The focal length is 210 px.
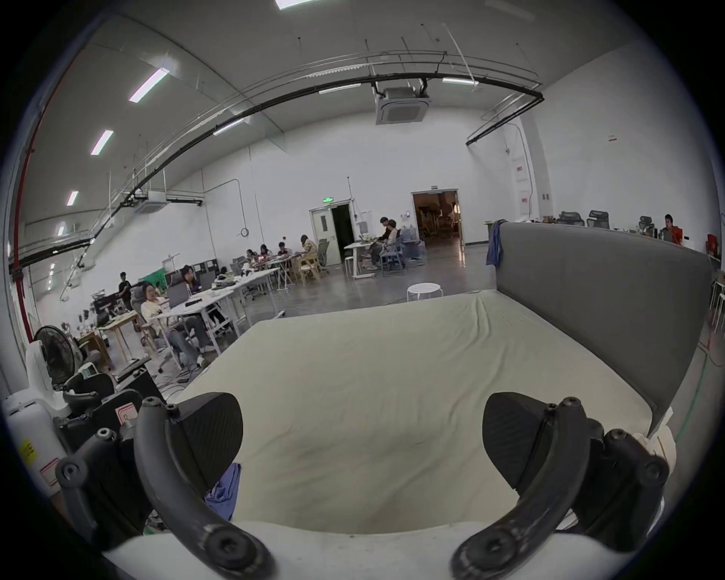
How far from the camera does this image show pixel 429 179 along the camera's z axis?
642.1 cm

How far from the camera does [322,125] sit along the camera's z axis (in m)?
6.01

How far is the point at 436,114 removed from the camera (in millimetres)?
5658

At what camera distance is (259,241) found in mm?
7263

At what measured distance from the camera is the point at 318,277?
499.5cm

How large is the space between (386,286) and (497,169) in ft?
21.51

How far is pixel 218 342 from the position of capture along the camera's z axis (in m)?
2.60

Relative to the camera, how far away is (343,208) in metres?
6.93

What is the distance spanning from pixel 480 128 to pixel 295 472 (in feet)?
30.72

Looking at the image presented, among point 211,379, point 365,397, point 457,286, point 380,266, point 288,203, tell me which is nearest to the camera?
point 365,397

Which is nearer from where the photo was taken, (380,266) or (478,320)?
(478,320)

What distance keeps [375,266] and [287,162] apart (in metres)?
4.99

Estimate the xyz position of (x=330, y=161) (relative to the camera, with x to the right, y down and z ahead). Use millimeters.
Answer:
(-1096, -4379, 6411)

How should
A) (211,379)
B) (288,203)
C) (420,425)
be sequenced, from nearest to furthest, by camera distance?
(420,425)
(211,379)
(288,203)

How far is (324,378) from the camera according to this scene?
86.9cm

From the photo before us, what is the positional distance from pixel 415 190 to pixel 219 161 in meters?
7.80

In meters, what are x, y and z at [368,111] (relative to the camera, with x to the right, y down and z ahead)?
(0.218, -6.212, 5.778)

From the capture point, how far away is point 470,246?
6.92m

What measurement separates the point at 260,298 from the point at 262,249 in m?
2.28

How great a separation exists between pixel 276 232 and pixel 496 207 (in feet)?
26.42

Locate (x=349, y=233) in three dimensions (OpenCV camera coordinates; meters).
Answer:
(-0.458, -1.943, 7.177)

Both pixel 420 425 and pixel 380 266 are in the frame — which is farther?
pixel 380 266
